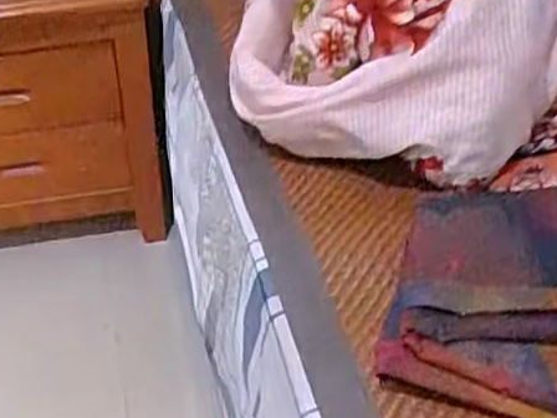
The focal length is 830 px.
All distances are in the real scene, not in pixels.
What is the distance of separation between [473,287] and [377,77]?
22.7 cm

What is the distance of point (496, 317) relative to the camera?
64.0cm

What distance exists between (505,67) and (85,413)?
1.000 meters

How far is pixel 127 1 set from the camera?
4.042 ft

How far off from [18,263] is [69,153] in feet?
0.851

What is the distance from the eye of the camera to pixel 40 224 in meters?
1.510

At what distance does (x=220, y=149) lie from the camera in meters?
0.911

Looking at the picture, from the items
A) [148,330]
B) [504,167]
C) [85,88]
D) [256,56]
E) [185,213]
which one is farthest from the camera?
[148,330]

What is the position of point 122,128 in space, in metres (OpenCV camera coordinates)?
(-0.263, -0.136, 1.378)

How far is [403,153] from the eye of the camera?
2.582ft

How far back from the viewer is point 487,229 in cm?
68.4

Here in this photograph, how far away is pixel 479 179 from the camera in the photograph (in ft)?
2.605

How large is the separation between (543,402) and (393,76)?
30.6 centimetres

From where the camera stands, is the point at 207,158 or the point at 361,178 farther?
the point at 207,158

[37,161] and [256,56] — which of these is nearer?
[256,56]

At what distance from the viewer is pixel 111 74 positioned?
1.329 m

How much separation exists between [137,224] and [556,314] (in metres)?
0.984

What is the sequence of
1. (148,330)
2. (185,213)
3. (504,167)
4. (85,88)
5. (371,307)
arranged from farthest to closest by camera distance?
(148,330), (85,88), (185,213), (504,167), (371,307)

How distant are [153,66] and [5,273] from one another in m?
0.529

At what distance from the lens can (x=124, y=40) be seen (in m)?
1.272

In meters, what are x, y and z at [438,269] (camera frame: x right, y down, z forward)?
(0.121, 0.047, 0.666)

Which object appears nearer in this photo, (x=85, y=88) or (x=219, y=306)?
(x=219, y=306)

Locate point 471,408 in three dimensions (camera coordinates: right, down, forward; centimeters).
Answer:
(14.1, 14.9, 64.1)
